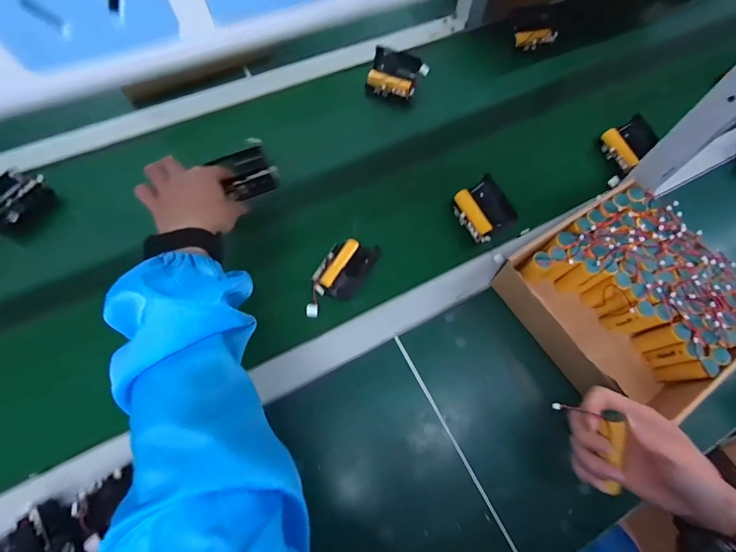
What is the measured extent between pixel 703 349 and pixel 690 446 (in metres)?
0.161

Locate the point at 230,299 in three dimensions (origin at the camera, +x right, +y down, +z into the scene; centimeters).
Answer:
(-11.8, 2.1, 33.2)

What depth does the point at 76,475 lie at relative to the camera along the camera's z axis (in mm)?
417

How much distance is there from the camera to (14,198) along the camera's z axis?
1.656 ft

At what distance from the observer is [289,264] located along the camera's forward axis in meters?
0.533

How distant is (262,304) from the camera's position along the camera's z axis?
513mm

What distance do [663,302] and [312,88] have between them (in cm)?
59.8

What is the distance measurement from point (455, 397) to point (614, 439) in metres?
0.173

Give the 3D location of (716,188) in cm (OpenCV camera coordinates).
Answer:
(57.0, -14.2, 57.8)

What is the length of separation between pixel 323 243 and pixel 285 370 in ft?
0.615

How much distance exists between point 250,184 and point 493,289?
0.336 m

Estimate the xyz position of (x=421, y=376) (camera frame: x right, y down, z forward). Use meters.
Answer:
(0.066, 0.123, 0.447)

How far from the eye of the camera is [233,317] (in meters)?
0.303

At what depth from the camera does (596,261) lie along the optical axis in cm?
42.6

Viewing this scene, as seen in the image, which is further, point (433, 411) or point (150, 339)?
point (433, 411)

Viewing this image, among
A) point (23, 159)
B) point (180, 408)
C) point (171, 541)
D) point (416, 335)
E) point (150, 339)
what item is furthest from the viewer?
point (23, 159)

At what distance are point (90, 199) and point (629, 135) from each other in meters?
0.837

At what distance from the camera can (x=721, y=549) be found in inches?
10.36

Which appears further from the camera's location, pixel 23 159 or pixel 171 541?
pixel 23 159

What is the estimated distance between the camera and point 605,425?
301 millimetres

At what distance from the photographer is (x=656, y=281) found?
0.415 metres

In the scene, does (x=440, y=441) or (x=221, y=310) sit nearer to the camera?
(x=221, y=310)

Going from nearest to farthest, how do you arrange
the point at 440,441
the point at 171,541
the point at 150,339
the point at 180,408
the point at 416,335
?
the point at 171,541 → the point at 180,408 → the point at 150,339 → the point at 440,441 → the point at 416,335
